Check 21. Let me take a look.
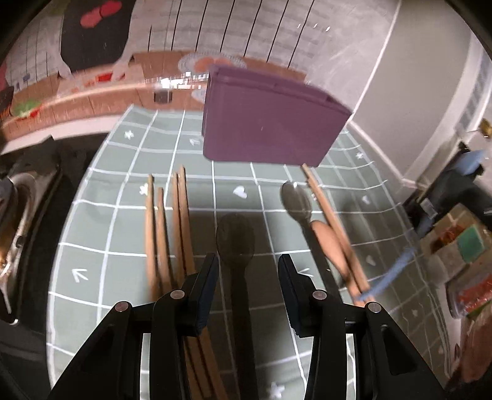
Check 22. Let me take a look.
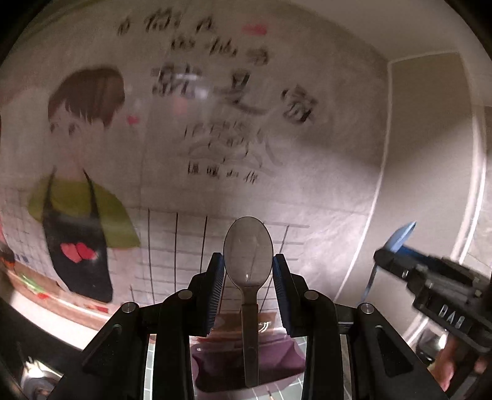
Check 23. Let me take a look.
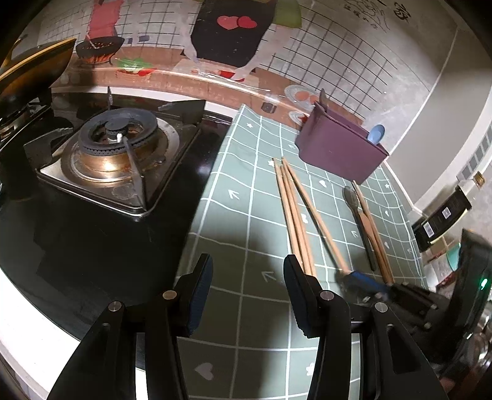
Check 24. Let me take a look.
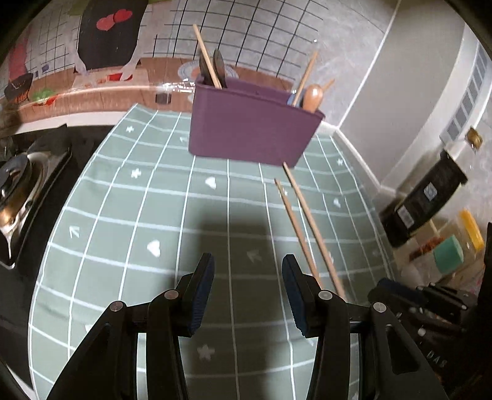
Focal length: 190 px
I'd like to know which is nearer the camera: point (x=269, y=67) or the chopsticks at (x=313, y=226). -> chopsticks at (x=313, y=226)
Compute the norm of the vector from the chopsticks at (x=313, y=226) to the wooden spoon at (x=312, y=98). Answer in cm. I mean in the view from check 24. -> 20
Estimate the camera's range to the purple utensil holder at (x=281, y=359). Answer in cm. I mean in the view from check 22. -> 26
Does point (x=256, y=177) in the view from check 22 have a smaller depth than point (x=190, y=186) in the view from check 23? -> No
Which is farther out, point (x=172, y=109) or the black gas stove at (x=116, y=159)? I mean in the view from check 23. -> point (x=172, y=109)
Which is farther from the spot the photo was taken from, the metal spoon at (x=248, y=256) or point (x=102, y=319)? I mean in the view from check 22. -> point (x=102, y=319)
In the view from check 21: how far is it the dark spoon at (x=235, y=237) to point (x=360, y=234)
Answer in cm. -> 16
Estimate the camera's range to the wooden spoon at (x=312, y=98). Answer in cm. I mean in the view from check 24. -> 25
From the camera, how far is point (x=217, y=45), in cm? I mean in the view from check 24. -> 26
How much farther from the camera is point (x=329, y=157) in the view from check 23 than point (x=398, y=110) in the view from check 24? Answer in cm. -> 11
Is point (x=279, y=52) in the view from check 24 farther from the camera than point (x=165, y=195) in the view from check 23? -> Yes
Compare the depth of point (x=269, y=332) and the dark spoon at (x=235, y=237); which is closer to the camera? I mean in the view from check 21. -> point (x=269, y=332)
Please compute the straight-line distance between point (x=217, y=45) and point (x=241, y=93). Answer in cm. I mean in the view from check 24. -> 17
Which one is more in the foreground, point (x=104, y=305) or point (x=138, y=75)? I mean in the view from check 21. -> point (x=104, y=305)
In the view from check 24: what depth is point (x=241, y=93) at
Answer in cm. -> 20
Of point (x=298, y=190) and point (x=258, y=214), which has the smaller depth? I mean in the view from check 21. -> point (x=258, y=214)
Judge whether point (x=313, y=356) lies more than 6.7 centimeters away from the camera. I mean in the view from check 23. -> Yes
